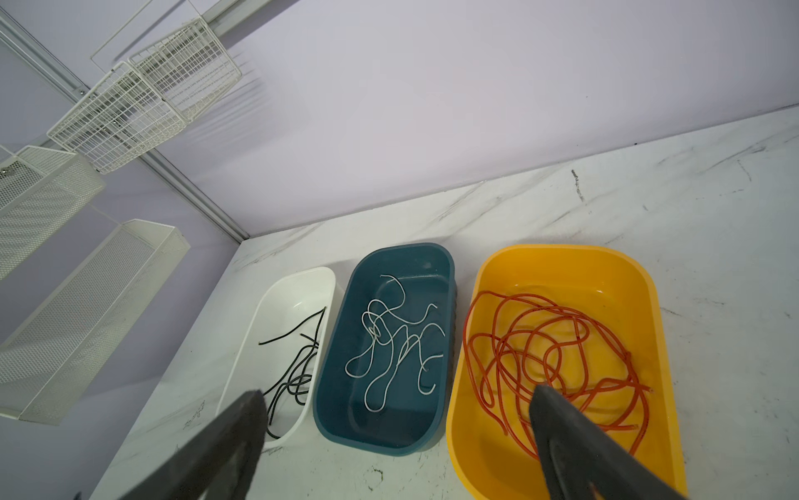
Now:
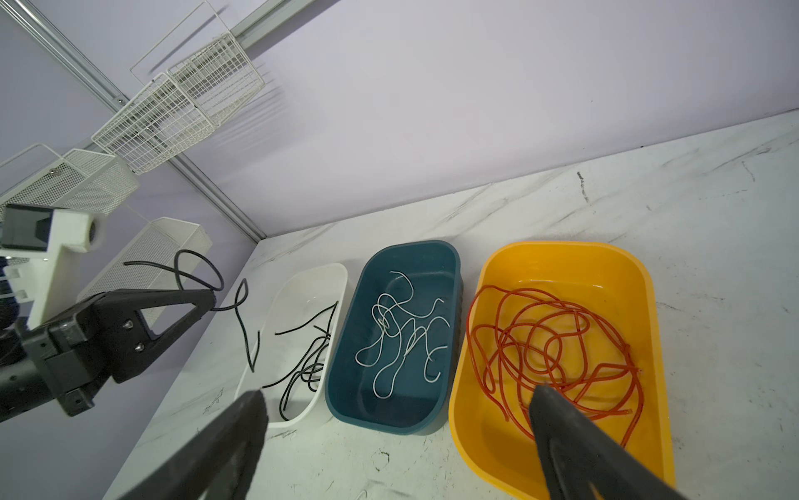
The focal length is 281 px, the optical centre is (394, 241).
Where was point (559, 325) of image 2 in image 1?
[557, 332]
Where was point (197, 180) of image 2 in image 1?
[172, 178]
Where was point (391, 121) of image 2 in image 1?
[379, 116]
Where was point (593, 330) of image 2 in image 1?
[592, 337]
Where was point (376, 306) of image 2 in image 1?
[366, 313]
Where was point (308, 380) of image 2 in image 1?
[296, 393]
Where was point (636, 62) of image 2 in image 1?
[633, 57]
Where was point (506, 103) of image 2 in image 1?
[499, 98]
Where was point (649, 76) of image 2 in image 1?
[646, 72]
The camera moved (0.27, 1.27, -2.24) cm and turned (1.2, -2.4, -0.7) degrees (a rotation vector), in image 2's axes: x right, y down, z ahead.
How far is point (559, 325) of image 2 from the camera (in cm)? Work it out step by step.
Same point in image 1: (557, 332)
Lens distortion: small
Without the rotation = (557, 332) rotated by (-1.2, 2.4, 0.7) degrees = (573, 343)
Parallax in y = 343 − 325 = 18 px
Pixels from centre = 343 − 241 = 102 px
Depth = (focal length × move down − pixels from centre × move ahead) / parallax = (281 × 1.27 − 102 × (-2.24)) / 18 = (356.87 − (-228.48)) / 18 = 585.35 / 18 = 32.5 cm
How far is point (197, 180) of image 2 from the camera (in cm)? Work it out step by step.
Same point in image 1: (172, 178)
Lens distortion: small
Without the rotation = (172, 178) rotated by (-1.2, 2.4, 0.7) degrees = (192, 183)
Parallax in x = 192 − 197 = -5 px, too small to triangulate
Depth ≈ 74.8 cm
